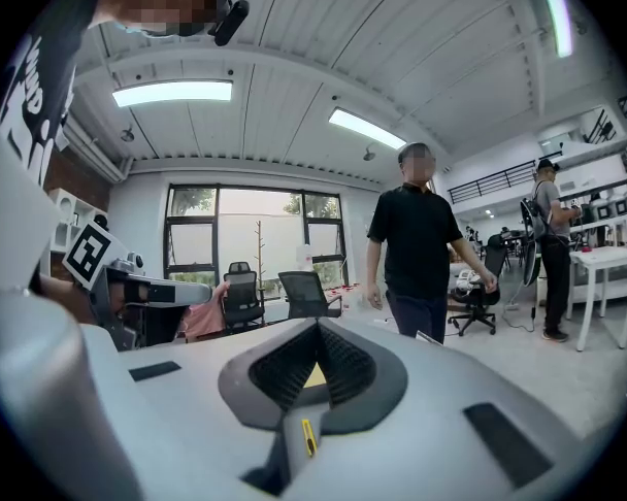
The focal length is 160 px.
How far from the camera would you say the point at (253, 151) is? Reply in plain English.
That's 2.23 m.
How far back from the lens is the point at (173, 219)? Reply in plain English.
Around 2.27 m.
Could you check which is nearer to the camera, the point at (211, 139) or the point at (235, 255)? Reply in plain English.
The point at (211, 139) is closer.
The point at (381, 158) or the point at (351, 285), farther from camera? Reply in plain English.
The more distant is the point at (351, 285).
